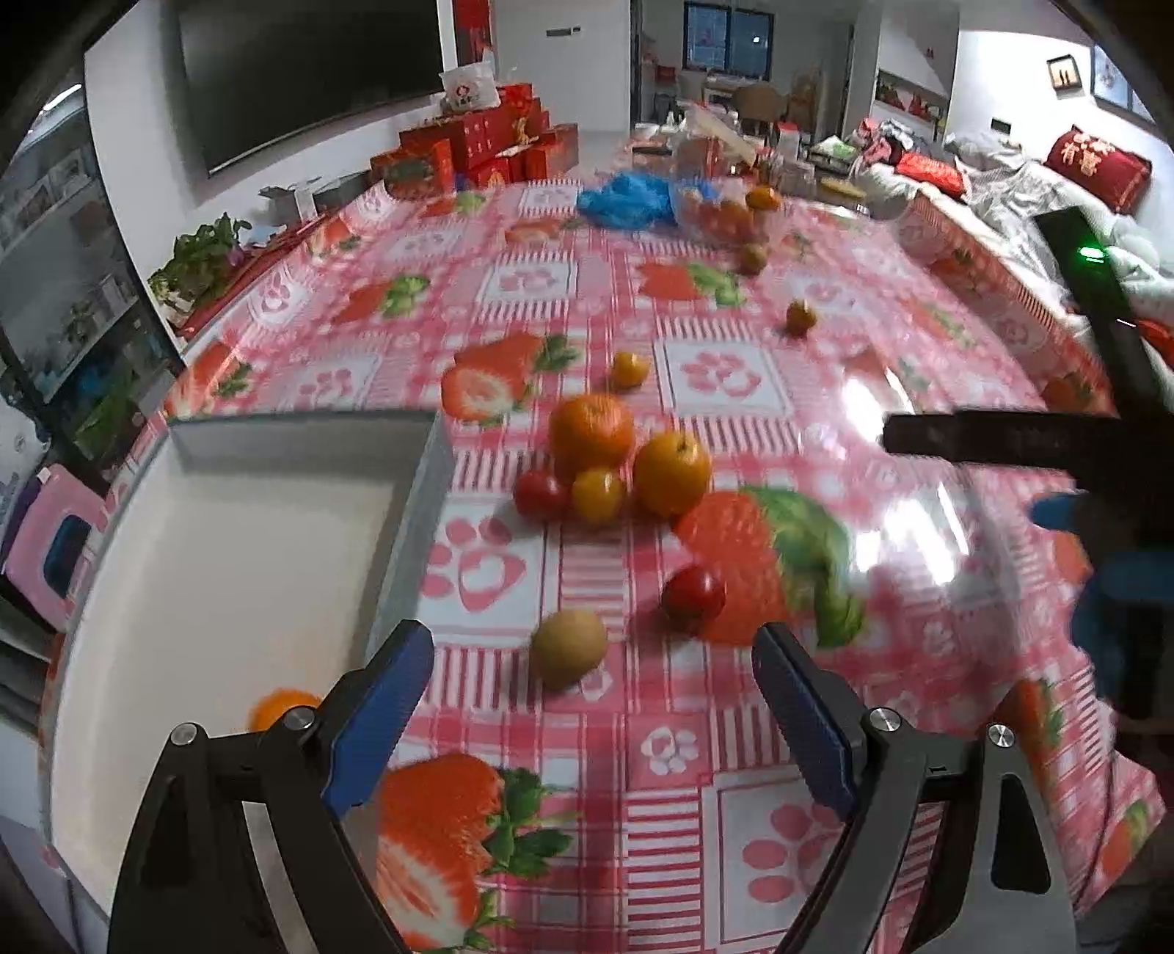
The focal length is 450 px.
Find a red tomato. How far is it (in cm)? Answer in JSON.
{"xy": [540, 498], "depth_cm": 18.7}
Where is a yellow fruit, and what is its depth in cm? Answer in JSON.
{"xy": [596, 492], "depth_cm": 18.2}
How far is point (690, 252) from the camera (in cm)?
36.6
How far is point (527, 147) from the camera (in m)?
2.028
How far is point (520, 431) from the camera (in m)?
0.230
